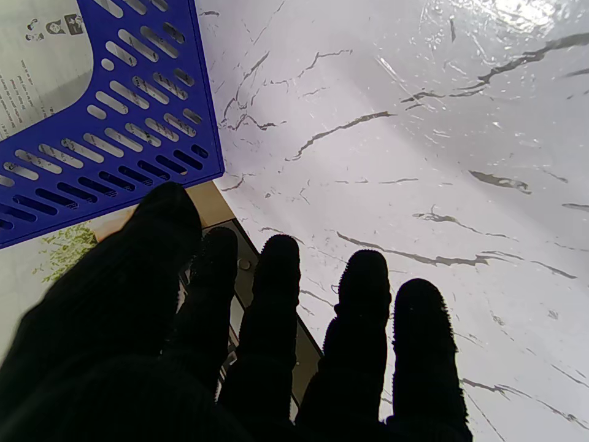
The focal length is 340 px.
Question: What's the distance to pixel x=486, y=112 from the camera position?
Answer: I'd estimate 15.8 centimeters.

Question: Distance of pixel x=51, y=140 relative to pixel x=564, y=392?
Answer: Best guess: 46.7 centimeters.

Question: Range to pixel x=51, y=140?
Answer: Estimated at 34.5 centimeters.

